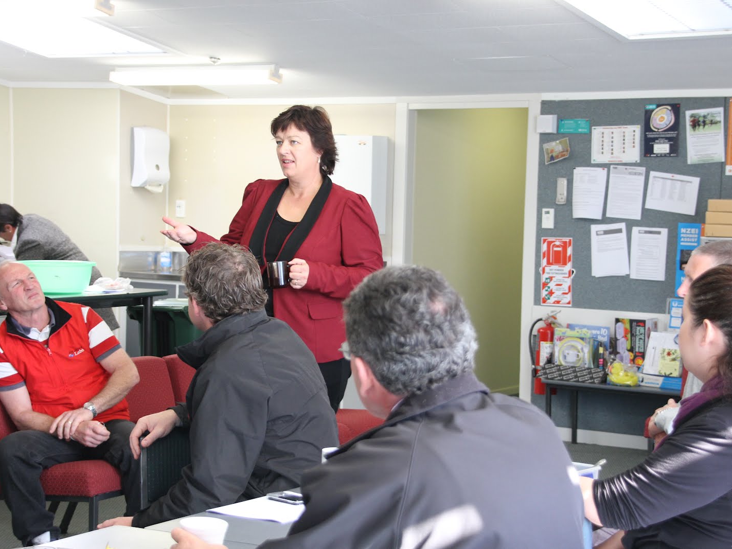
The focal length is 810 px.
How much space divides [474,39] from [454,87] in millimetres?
1466

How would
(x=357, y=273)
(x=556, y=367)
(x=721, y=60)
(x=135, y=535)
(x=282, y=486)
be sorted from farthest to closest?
(x=556, y=367), (x=721, y=60), (x=357, y=273), (x=282, y=486), (x=135, y=535)

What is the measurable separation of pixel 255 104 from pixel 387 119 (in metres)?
1.11

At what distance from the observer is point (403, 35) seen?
3952mm

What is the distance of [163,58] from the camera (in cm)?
489

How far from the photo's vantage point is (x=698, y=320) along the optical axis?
1.63 m

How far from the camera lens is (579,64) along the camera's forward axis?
452 cm

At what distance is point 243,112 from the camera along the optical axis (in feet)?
21.2

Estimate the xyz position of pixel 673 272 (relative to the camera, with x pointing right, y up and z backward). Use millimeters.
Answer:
(2004, 13, -5287)

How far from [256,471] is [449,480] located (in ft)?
3.24

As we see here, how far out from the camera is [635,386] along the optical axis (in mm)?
5101

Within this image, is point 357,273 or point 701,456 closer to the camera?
point 701,456

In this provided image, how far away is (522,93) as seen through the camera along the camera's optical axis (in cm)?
562

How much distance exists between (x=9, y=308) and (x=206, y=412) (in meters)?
1.50

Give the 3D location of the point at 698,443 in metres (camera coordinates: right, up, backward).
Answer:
(0.62, -0.32, -1.51)

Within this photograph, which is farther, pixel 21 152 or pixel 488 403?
pixel 21 152

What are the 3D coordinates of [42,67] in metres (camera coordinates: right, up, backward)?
(-2.15, 1.38, -5.36)

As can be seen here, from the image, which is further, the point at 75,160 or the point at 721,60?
the point at 75,160

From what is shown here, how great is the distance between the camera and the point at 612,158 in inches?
213

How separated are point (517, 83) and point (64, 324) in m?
3.41

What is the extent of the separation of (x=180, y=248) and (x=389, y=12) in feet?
11.9

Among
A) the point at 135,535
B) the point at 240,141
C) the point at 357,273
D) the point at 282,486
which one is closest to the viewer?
the point at 135,535

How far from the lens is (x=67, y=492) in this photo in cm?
267
